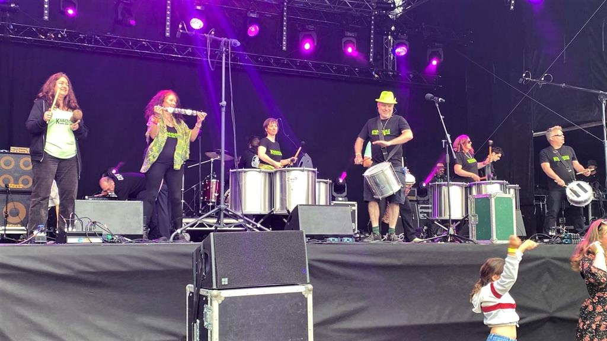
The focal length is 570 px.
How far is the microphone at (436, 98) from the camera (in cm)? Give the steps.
Edges: (424, 96), (444, 101)
Actual size across the view ~ 26.2 cm
Size in pixels = sqrt((444 - 424)**2 + (101 - 96)**2) = 21 px
Depth = focal length * actual size / size in pixels = 570 * 26.2 / 21 = 711.1 cm
